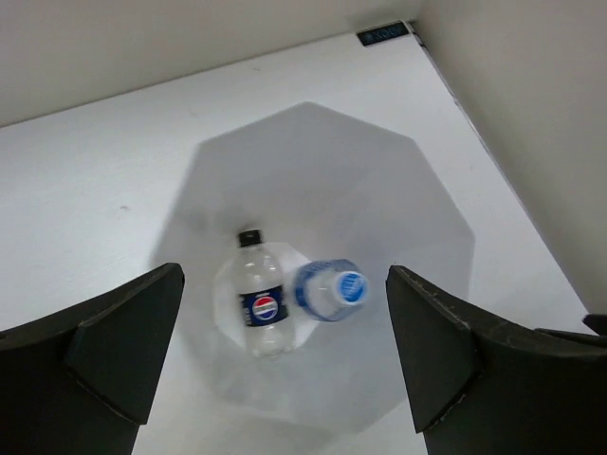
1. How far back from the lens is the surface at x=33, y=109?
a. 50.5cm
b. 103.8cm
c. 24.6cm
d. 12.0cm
a
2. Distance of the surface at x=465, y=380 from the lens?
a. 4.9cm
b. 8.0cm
b
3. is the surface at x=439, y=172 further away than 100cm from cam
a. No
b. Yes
a
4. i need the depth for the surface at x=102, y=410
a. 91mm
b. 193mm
a
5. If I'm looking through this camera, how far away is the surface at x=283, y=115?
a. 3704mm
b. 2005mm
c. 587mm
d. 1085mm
c
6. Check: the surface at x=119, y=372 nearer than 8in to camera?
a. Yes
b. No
a
